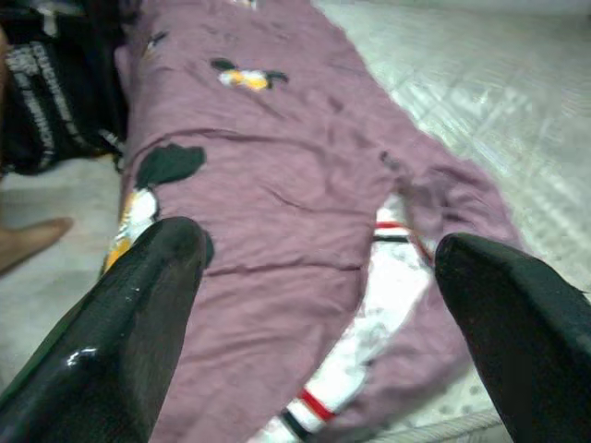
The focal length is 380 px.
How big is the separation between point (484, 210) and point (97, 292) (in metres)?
0.331

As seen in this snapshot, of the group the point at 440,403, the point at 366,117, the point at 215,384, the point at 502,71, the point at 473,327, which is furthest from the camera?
the point at 502,71

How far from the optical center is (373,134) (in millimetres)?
534

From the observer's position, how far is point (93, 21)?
915 mm

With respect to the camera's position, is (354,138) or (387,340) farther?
(354,138)

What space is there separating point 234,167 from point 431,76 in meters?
0.609

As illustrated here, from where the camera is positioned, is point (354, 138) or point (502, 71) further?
point (502, 71)

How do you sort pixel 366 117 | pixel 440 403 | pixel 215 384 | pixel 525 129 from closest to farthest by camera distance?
pixel 215 384
pixel 440 403
pixel 366 117
pixel 525 129

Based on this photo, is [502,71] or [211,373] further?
[502,71]

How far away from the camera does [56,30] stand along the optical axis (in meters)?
0.910

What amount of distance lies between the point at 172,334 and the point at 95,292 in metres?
0.021

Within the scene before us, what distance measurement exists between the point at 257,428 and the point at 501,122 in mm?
709

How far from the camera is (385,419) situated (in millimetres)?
245

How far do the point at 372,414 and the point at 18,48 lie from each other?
43.79 inches

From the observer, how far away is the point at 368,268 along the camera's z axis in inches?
12.30

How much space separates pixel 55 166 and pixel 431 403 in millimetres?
1165

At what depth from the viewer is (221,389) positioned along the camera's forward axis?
24.1cm

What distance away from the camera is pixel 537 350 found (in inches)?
2.48

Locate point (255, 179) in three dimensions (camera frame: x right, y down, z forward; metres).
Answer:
(-0.052, -0.049, 0.454)

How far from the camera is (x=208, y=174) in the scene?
1.460 ft

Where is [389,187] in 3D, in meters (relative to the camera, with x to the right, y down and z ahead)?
(0.107, -0.038, 0.444)

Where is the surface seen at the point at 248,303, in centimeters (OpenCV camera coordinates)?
(-3.9, 6.6, 29.8)

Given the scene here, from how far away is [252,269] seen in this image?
331 mm
